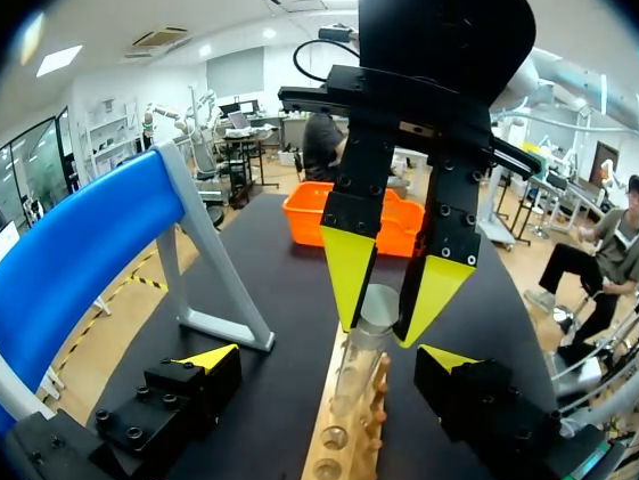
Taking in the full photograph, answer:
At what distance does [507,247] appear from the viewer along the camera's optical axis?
182.4 centimetres

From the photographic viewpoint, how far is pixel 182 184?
190 millimetres

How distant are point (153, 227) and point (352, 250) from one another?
0.545 ft

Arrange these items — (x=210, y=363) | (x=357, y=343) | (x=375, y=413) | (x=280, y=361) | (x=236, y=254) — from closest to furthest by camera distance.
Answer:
(x=210, y=363), (x=357, y=343), (x=375, y=413), (x=280, y=361), (x=236, y=254)

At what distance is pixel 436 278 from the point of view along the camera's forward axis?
79 mm

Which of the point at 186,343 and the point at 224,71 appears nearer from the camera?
the point at 186,343

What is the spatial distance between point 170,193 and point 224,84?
20.579 feet

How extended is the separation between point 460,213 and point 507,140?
2483 mm

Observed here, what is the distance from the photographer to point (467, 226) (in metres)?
0.08

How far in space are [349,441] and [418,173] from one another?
10.191 ft

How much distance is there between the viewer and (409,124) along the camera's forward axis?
3.80 inches

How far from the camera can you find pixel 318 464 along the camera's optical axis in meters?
0.12

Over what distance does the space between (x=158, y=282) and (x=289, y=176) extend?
7.504 ft

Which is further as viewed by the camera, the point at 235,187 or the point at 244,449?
the point at 235,187

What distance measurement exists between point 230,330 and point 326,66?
5384 mm

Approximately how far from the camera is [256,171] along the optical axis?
132.87 inches

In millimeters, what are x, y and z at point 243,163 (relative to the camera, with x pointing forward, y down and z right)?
(2569, -879, -865)

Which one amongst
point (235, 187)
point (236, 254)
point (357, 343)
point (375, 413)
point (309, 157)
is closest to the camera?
point (357, 343)

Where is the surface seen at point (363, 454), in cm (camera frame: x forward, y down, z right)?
(16.5, 20.8, 4.2)

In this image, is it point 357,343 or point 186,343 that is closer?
point 357,343

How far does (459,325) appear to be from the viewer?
326 mm

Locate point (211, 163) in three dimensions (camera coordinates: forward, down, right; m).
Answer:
(2.522, -0.906, -1.253)

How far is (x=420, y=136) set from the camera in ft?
0.33
